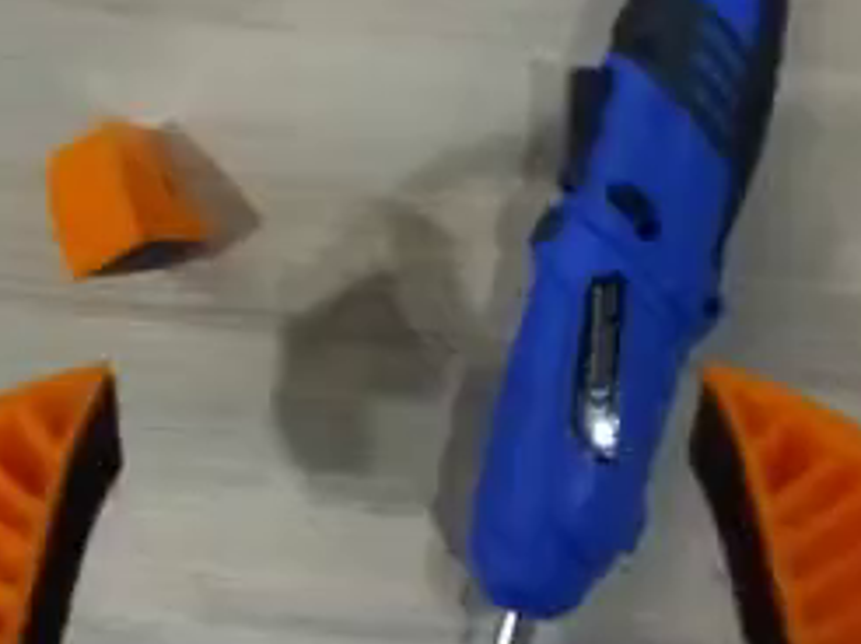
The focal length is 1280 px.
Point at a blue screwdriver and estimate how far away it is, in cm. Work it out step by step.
Pixel: (614, 267)
Endpoints: (528, 260), (718, 309)
Size in the image = sqrt((718 - 528)^2 + (309 - 260)^2) = 196 px
True size: about 5.4 cm
Depth = focal length * true size / size in the image = 1280 * 5.4 / 196 = 35.3 cm
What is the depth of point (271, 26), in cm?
38.4
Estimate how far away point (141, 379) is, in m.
0.40
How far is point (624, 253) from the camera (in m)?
0.34
